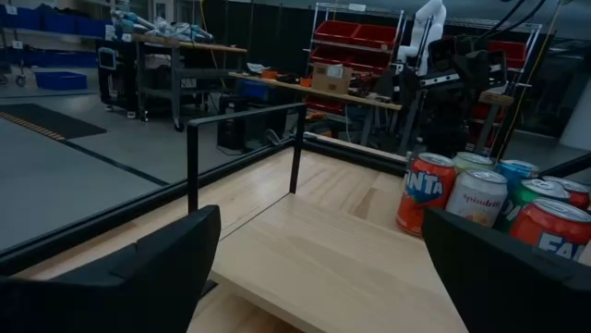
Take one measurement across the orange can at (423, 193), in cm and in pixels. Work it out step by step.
Physical span ≈ 6.2 cm
Opposite edges: (405, 186), (446, 202)
Span in the image = √((446 − 405)² + (202 − 186)²) = 44 px
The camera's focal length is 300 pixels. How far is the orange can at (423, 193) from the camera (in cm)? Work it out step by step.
Distance from the camera = focal length × physical span / span in the image = 300 × 6.2 / 44 = 42.3 cm
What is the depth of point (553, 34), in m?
3.207
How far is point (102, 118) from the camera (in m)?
3.559
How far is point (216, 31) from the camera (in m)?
4.331
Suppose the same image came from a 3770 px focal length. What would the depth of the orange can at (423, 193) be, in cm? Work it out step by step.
Distance from the camera = focal length × physical span / span in the image = 3770 × 6.2 / 44 = 531.2 cm
